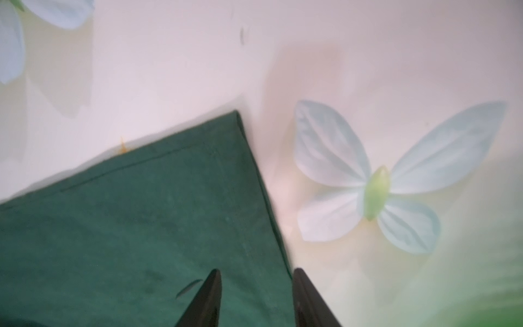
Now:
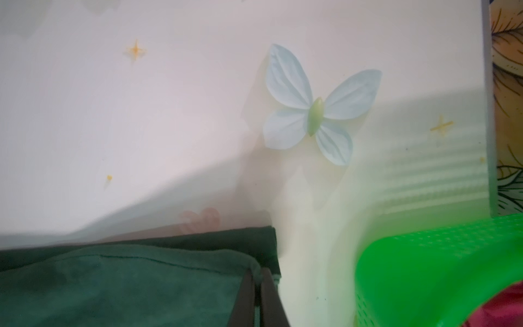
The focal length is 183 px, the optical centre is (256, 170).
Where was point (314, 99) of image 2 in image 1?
[373, 170]
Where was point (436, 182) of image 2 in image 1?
out of view
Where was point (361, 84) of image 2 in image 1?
[461, 132]
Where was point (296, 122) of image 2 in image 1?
[345, 205]
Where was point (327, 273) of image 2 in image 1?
out of view
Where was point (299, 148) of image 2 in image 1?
[352, 237]
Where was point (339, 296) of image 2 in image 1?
out of view
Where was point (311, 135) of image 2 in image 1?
[371, 219]
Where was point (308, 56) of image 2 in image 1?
[360, 106]
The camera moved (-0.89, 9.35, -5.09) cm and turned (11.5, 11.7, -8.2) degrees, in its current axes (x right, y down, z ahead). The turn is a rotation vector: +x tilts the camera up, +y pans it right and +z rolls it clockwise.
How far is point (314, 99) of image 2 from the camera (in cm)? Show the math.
In image 1: (373, 170)
Lens distortion: small
With the camera's turn undone = (373, 170) rotated by (-11.5, -11.7, 8.2) degrees = (325, 218)
Disparity in y = 218 - 99 = 119 px
Pixels from centre = 218 - 170 = 48 px
Depth = (focal length * move down - pixels from centre * move ahead) / disparity = (183 * 9.35 - 48 * (-5.09)) / 119 = (1711.05 - (-244.32)) / 119 = 1955.37 / 119 = 16.4 cm
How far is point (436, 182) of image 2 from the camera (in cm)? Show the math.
In image 1: out of view, so can't triangulate
Depth ≈ 18.3 cm
